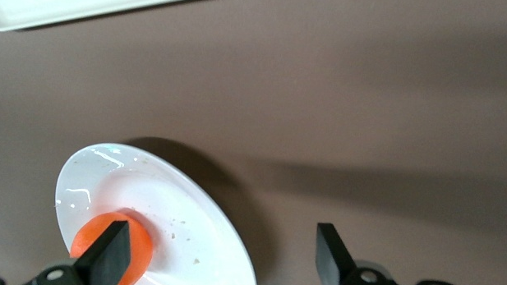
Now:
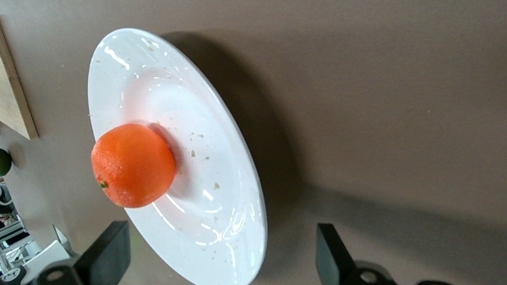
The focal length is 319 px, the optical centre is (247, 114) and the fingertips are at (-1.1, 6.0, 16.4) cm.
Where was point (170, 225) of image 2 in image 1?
out of view
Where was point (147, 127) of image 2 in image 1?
[123, 214]
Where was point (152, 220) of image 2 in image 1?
out of view
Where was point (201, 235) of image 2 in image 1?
out of view
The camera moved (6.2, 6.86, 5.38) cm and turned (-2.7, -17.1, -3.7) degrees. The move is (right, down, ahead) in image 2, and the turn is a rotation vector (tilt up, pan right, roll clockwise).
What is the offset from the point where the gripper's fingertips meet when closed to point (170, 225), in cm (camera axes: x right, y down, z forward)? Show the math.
In image 1: out of view, so can't triangulate
Estimated depth ≈ 31.5 cm
Right of the camera = (x - centre x) × depth / focal length = (170 - 247) × 31.5 / 319 = -7.6 cm
Down from the camera = (y - centre y) × depth / focal length = (225 - 114) × 31.5 / 319 = 11.0 cm
Offset = (right, down, depth) - fingertips = (-7.6, 11.0, 31.5) - (-1.1, 6.0, 16.4) = (-6.5, 5.0, 15.1) cm
Between the fingers? no
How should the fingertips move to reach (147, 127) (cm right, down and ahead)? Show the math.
In image 1: (123, 214)
Lens distortion: small
With the camera's turn undone = (123, 214) rotated by (2.7, 17.1, 3.7) degrees = (220, 187)
Parallax in x = 220 - 147 = 73 px
Pixels from centre = 220 - 247 = -27 px
Depth = (focal length × move right - pixels from centre × move ahead) / parallax = (319 × 6.2 - (-27) × 5.38) / 73 = (1977.8 - (-145.26)) / 73 = 2123.06 / 73 = 29.1 cm
Right of the camera = (x - centre x) × depth / focal length = (147 - 247) × 29.1 / 319 = -9.1 cm
Down from the camera = (y - centre y) × depth / focal length = (127 - 114) × 29.1 / 319 = 1.2 cm
Offset = (right, down, depth) - fingertips = (-9.1, 1.2, 29.1) - (-1.1, 6.0, 16.4) = (-8.0, -4.8, 12.7) cm
Between the fingers? no
